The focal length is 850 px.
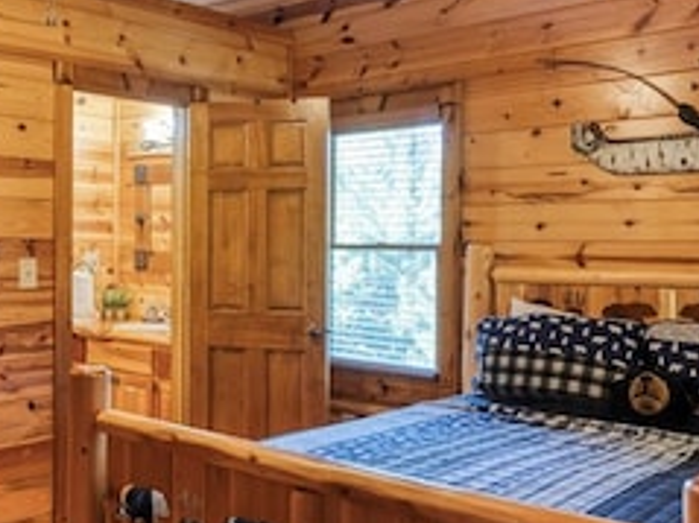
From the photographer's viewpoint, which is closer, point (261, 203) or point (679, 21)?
point (679, 21)

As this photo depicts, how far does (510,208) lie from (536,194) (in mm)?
137

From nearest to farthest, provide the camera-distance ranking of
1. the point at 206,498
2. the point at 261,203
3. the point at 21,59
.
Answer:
the point at 206,498 → the point at 21,59 → the point at 261,203

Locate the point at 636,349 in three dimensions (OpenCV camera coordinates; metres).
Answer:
(0.99, 0.32, 3.16)

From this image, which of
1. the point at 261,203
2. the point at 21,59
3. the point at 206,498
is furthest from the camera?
the point at 261,203

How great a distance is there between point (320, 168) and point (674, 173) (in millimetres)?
1527

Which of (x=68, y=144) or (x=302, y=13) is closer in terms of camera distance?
(x=68, y=144)

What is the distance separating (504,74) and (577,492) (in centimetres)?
229

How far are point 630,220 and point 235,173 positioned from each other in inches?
71.4

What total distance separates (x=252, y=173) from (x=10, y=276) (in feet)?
4.36

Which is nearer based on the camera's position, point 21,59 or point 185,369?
point 21,59

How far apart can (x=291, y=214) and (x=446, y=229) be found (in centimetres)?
74

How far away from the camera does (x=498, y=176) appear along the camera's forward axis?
4012 millimetres

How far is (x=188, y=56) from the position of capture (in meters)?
4.20

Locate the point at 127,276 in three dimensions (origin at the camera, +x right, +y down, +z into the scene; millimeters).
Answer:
(-1662, 113, 6133)

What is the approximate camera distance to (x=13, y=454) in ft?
11.1

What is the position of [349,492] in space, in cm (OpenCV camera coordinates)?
(-1, 46, 167)

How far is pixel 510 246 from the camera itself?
13.0ft

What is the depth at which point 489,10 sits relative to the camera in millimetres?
4048

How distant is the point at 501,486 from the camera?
86.6 inches

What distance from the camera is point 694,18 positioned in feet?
11.6

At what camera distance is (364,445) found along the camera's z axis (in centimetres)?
267

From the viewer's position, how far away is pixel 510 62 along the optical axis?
13.1ft
